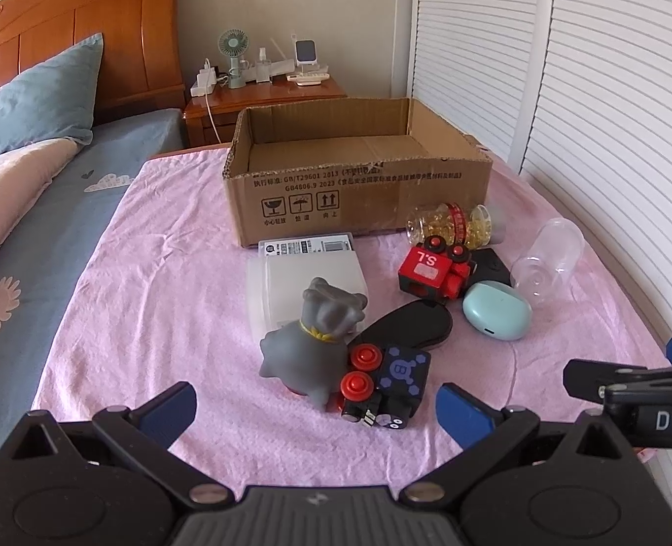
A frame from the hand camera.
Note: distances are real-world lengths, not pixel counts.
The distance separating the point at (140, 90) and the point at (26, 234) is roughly 28 inches.
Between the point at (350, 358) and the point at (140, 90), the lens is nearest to the point at (350, 358).
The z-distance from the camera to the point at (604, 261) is 21 inches.
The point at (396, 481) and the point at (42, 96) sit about 48 inches from each other.
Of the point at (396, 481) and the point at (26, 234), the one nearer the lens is the point at (396, 481).
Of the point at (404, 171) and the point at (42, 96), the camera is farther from the point at (42, 96).
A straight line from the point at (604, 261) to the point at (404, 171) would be 18 inches long.
